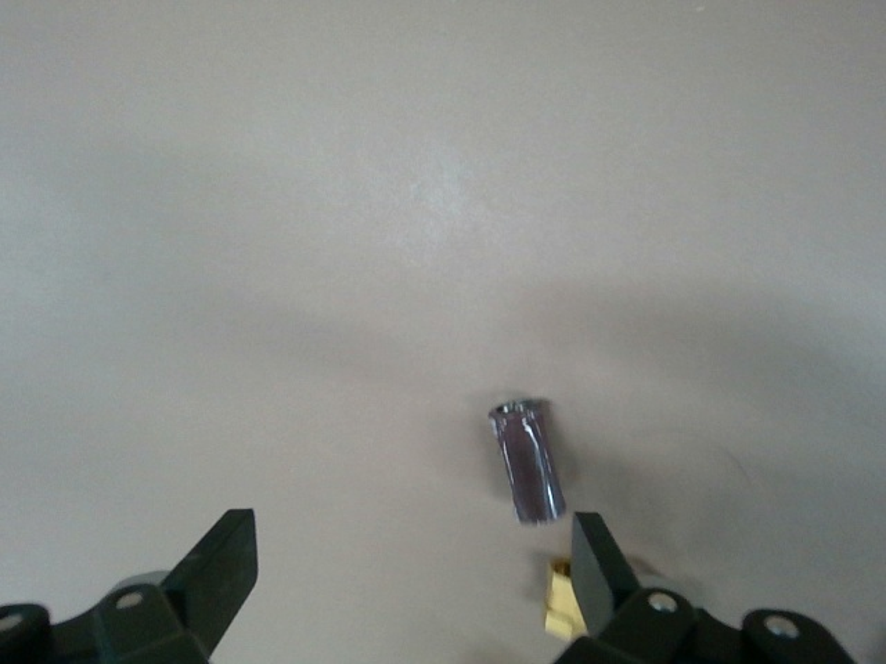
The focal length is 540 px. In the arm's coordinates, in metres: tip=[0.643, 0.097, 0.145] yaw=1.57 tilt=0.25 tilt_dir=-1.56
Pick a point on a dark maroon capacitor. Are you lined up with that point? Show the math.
Dark maroon capacitor: at (518, 421)
Where the gripper would land: (492, 423)
Error right in the image: about 0.018 m
Error up in the image: about 0.008 m
Image right, in the arm's axes = (cos(yaw), sin(yaw)) = (cos(1.57), sin(1.57)) = (0.001, 1.000)
Image up, in the arm's axes = (-sin(yaw), cos(yaw)) = (-1.000, 0.001)
Move = error right * image right + error up * image up = 0.018 * (0.001, 1.000) + 0.008 * (-1.000, 0.001) = (-0.008, 0.018) m
Target = tip + move = (0.643, 0.097) + (-0.008, 0.018) = (0.635, 0.115) m
Length of the move = sqrt((-0.008)^2 + 0.018^2) = 0.01970 m
Lined up (within 0.02 m)? 0.01970 < 0.02, so yes
